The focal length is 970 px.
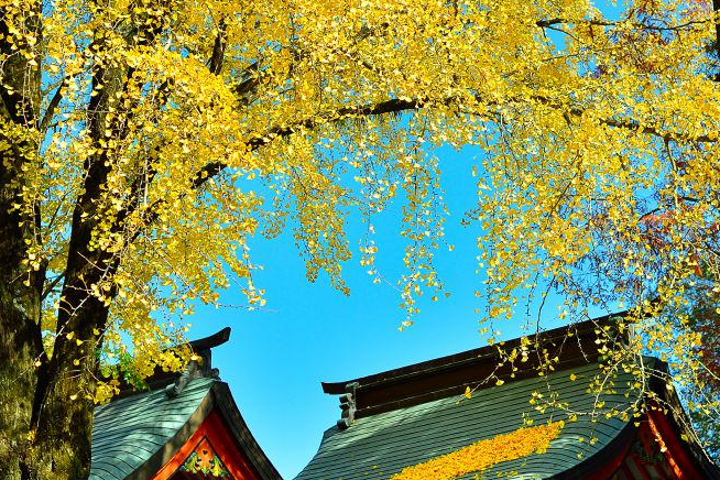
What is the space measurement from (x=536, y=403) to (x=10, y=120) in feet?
25.4

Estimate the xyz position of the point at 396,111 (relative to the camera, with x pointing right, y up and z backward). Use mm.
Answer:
(417, 1448, -10836)

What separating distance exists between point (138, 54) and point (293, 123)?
1737 mm

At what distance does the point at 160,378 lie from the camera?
16.9m

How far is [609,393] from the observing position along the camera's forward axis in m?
12.5

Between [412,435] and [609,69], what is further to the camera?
[412,435]

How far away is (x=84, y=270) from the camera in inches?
347

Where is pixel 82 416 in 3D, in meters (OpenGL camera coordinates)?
(-2.67, -1.69, -9.53)

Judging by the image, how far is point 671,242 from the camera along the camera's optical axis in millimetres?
11211

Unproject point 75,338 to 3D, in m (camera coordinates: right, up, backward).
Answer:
(-2.66, -0.91, -9.20)

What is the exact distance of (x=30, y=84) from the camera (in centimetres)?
985

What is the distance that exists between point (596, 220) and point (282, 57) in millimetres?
3753

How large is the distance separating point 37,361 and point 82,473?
3.83 ft

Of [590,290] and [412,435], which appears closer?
[590,290]

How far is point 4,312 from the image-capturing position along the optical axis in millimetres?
9447

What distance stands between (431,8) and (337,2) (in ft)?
3.23

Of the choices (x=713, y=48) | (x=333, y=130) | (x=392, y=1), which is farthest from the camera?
(x=713, y=48)

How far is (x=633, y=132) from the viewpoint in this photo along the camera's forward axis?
10.6 m

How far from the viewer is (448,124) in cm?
994

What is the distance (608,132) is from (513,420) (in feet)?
14.9

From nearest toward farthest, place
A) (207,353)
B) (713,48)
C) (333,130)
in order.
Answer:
1. (333,130)
2. (713,48)
3. (207,353)

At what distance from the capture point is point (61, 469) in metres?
9.23

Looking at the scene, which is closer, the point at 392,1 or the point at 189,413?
the point at 392,1
